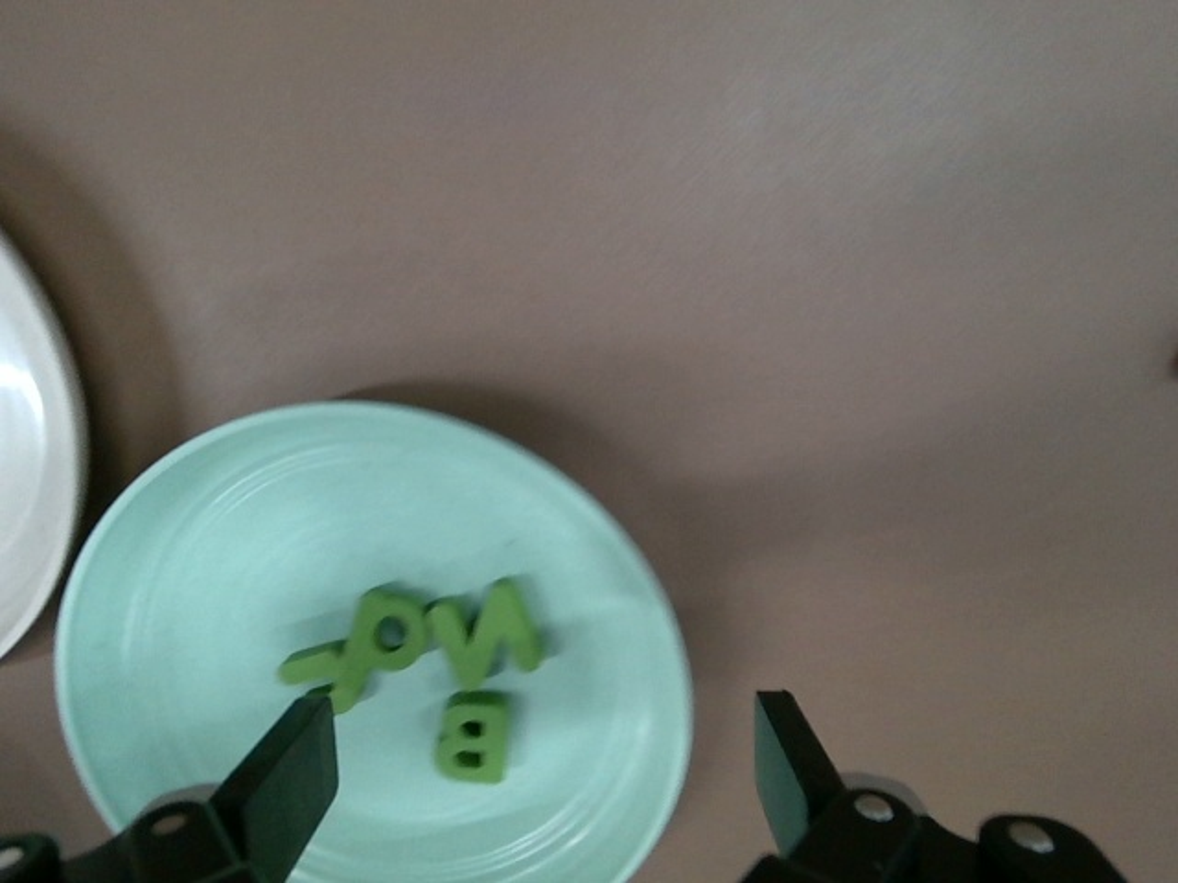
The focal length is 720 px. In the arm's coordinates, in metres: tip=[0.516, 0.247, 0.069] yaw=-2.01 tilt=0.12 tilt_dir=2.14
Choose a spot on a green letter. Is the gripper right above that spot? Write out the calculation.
Green letter: at (472, 744)
Spot straight below the gripper: (569, 588)
Offset right in the picture ~ -0.033 m
Offset up in the picture ~ -0.055 m
Picture right, in the arm's axes = (cos(yaw), sin(yaw)) = (cos(-2.01), sin(-2.01)) = (-0.425, -0.905)
Picture up, in the arm's axes = (-sin(yaw), cos(yaw)) = (0.905, -0.425)
Move = offset right * picture right + offset up * picture up = -0.033 * (-0.425, -0.905) + (-0.055) * (0.905, -0.425) = (-0.036, 0.053) m
New position = tip + move = (0.516, 0.247) + (-0.036, 0.053) = (0.480, 0.300) m
Distance to move = sqrt((-0.036)**2 + 0.053**2) = 0.064 m
Lined up (within 0.02 m)? 0.064 >= 0.02, so no
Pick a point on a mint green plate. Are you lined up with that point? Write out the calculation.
Mint green plate: at (234, 560)
Spot straight below the gripper: (569, 588)
Offset right in the picture ~ -0.109 m
Offset up in the picture ~ 0.008 m
Picture right, in the arm's axes = (cos(yaw), sin(yaw)) = (cos(-2.01), sin(-2.01)) = (-0.425, -0.905)
Picture up, in the arm's axes = (-sin(yaw), cos(yaw)) = (0.905, -0.425)
Move = offset right * picture right + offset up * picture up = -0.109 * (-0.425, -0.905) + 0.008 * (0.905, -0.425) = (0.054, 0.095) m
New position = tip + move = (0.516, 0.247) + (0.054, 0.095) = (0.570, 0.342) m
Distance to move = sqrt(0.054**2 + 0.095**2) = 0.109 m
Lined up (within 0.02 m)? 0.109 >= 0.02, so no
